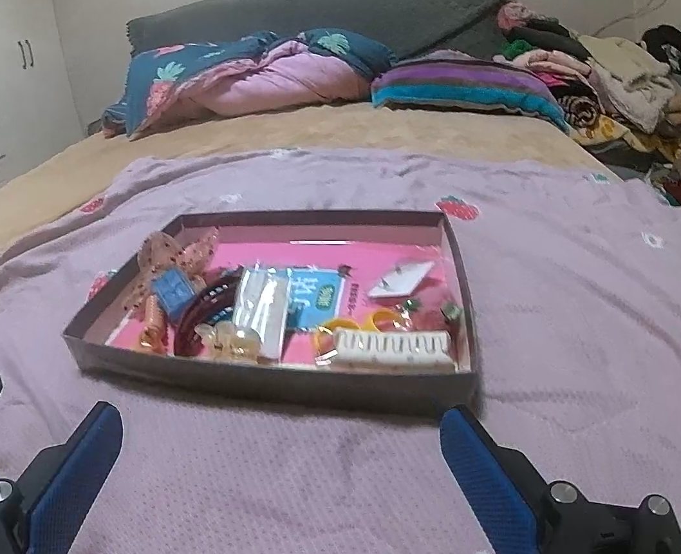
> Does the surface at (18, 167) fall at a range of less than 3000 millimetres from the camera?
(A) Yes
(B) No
A
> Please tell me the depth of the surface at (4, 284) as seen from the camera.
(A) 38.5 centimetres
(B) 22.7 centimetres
A
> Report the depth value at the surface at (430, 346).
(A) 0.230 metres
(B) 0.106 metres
A
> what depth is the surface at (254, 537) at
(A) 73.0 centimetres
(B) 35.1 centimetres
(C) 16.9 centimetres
C
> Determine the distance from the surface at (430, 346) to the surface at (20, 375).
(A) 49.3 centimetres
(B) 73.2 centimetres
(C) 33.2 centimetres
C
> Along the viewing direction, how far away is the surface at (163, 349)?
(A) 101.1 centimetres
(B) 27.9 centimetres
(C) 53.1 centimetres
B
